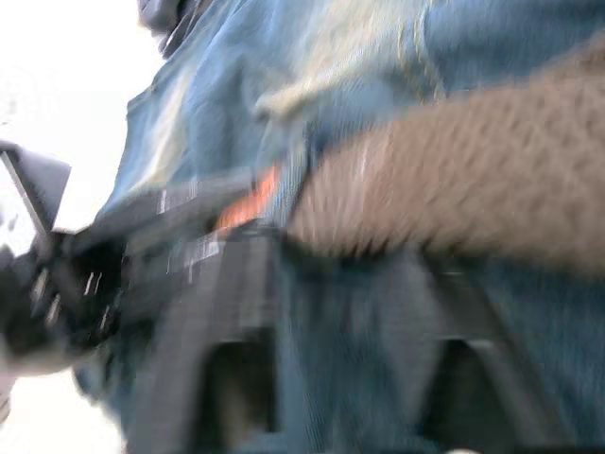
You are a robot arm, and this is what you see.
Along the camera's viewing axis, the point at (x=268, y=78) is 19.1 cm out.
The image puts the point at (x=312, y=48) at a depth of 17.7 cm.
The point at (x=282, y=119) appears at a camera distance of 16.3 cm.
Checking the point at (x=419, y=294) against the point at (x=273, y=63), the farther from the camera turns out to be the point at (x=273, y=63).
Looking at the point at (x=216, y=198) and the point at (x=285, y=43), what sits nearer the lens is the point at (x=216, y=198).
The point at (x=282, y=119) and the point at (x=419, y=294) are 11.7 cm apart.
The actual distance between the point at (x=273, y=63) and the point at (x=312, y=48) is close to 2.6 cm.
